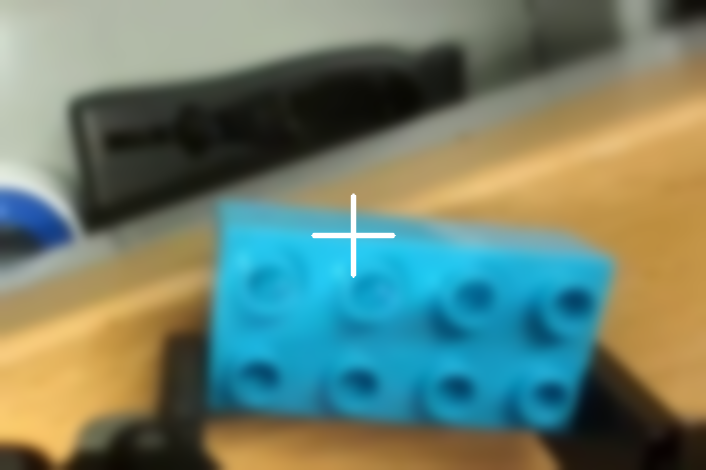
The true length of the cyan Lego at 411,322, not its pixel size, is 6.2 cm.
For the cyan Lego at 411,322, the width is 3.4 cm.
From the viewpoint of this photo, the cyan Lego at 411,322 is 14.1 cm away.
